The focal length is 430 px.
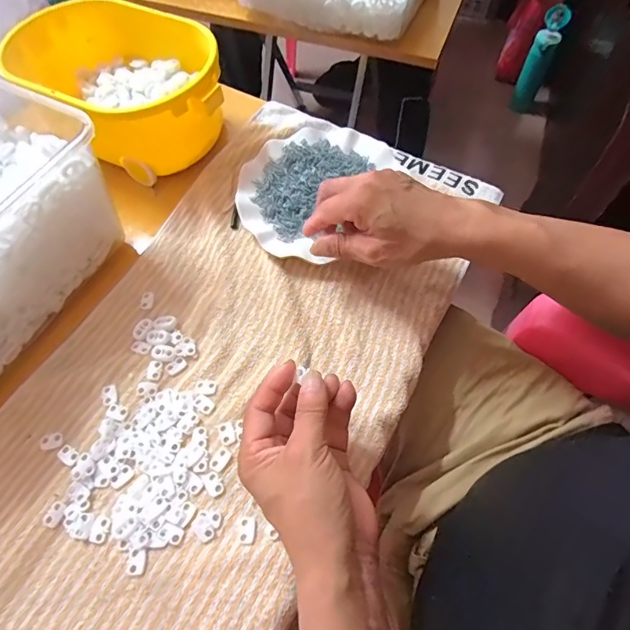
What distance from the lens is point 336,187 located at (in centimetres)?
38.6

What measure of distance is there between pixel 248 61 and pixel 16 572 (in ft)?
3.70

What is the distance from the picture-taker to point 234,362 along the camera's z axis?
1.313 ft

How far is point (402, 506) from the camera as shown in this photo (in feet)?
1.33

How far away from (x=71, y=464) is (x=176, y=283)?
0.19m

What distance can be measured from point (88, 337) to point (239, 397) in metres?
0.17

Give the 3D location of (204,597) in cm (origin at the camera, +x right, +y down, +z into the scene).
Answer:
(-8.1, 20.6, 31.5)

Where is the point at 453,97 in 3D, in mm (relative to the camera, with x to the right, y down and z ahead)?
(473, -740, 1489)

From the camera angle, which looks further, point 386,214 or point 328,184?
point 328,184

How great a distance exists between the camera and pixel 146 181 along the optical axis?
1.646 ft

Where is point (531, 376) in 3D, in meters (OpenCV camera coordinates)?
(0.217, 0.061, 0.434)

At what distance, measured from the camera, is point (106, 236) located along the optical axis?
0.43 meters

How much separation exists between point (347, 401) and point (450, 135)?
1514 mm

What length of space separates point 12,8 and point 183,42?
962mm

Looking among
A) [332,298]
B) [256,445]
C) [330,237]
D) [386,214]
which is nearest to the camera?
[256,445]

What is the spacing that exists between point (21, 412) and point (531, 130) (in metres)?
1.60

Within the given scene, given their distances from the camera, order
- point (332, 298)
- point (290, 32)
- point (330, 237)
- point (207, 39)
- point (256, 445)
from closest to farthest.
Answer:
point (256, 445)
point (330, 237)
point (332, 298)
point (207, 39)
point (290, 32)

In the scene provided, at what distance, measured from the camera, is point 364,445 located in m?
0.36

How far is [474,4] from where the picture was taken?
1.51 meters

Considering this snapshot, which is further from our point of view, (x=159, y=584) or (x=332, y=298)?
(x=332, y=298)

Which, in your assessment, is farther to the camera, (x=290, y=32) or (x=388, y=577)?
(x=290, y=32)

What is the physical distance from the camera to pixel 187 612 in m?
0.31

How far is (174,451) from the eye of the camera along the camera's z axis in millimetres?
360
